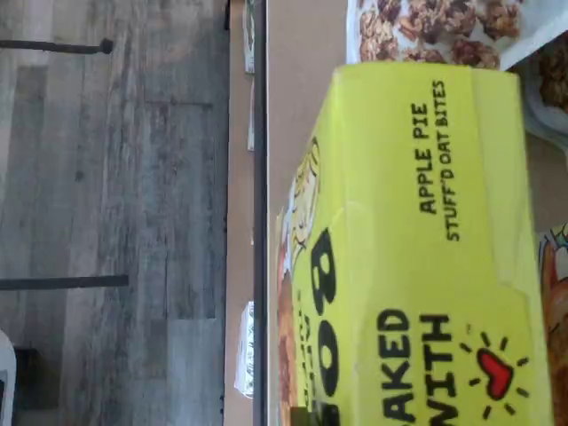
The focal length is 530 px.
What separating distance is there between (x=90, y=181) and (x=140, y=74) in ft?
0.791

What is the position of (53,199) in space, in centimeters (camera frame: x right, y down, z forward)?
(-43.5, -4.3, 98.5)

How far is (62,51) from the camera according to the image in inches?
41.93

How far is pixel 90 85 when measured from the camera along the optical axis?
105.4cm

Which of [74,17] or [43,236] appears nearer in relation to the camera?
[43,236]

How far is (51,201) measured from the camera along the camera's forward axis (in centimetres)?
98.3

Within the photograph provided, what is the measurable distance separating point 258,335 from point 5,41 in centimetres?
101.6

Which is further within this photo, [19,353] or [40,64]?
[40,64]

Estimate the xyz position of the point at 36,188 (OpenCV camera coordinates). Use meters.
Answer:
(-0.466, -0.062, 0.986)

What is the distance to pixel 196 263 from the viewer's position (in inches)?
39.16

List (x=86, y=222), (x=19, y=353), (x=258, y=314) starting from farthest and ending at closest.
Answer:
(x=86, y=222), (x=19, y=353), (x=258, y=314)

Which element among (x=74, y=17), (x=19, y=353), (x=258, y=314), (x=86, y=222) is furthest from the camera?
(x=74, y=17)

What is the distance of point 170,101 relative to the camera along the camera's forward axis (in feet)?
3.510

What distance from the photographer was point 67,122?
1.027 meters

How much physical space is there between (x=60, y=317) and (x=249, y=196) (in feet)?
1.274

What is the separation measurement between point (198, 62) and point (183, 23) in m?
0.094

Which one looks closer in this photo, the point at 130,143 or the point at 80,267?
the point at 80,267

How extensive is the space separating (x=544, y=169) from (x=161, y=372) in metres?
0.783

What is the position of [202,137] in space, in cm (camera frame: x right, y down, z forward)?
(-17.6, -17.0, 106.1)

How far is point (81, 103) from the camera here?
40.99 inches

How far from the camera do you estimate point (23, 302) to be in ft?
3.055

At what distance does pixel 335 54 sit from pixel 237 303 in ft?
2.182

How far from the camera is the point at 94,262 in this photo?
0.966m
